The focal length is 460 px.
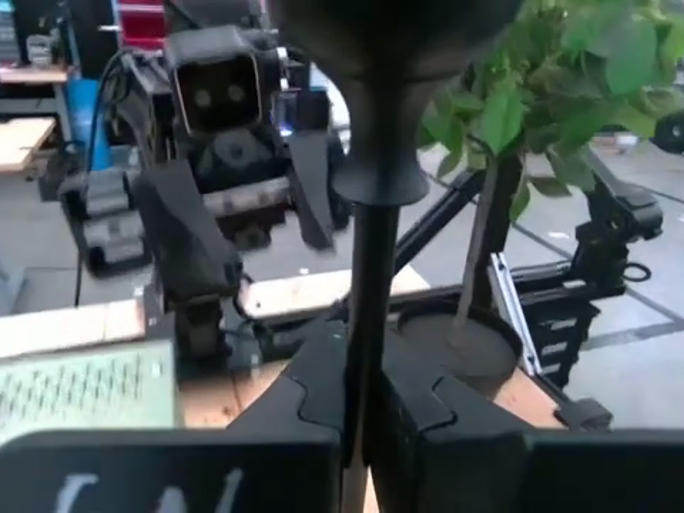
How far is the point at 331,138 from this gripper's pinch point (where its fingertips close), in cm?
18.9

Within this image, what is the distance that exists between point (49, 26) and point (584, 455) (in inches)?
178.61

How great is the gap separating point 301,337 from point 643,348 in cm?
199.6

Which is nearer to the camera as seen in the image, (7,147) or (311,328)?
(311,328)

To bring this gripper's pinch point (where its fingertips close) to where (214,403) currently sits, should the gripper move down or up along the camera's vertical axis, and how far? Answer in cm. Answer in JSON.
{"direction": "down", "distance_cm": 13.5}

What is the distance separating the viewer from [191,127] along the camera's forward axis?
0.248m

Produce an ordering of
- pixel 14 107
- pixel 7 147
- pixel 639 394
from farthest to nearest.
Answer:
pixel 14 107 → pixel 639 394 → pixel 7 147

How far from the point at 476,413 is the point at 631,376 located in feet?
7.038

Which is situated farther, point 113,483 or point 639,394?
point 639,394

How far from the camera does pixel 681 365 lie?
1941 millimetres

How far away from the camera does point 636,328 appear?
84.47 inches

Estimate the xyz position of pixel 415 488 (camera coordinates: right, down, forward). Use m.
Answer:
(0.010, 0.032, 0.064)

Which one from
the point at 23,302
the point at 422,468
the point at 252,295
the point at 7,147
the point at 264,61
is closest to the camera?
the point at 422,468

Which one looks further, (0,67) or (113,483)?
(0,67)

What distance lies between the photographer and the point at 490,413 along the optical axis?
0.064 metres

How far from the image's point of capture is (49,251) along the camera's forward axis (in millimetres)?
2411

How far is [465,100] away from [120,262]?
0.237 meters

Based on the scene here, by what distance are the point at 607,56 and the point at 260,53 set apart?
205mm

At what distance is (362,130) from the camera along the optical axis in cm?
6.5

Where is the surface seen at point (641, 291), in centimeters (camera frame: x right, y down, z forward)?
(152.6, 18.0, 245.1)

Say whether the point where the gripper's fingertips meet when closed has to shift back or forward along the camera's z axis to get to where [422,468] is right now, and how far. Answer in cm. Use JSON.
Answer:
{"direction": "back", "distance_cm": 4.9}

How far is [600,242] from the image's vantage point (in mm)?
698

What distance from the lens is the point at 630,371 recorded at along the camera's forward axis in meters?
1.877

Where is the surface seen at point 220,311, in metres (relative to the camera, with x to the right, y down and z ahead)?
(-0.136, 0.061, 0.502)

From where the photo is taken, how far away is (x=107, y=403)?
27.1 centimetres

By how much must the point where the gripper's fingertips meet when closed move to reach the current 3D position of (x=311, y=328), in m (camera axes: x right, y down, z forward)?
(-0.041, 0.066, 0.443)

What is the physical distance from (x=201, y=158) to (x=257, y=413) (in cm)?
21.0
